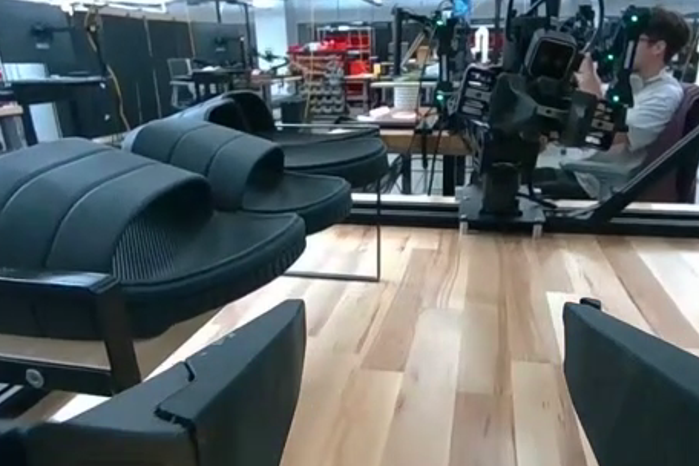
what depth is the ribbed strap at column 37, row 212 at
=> 19 centimeters
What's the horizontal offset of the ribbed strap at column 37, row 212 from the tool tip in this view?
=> 15 centimeters left
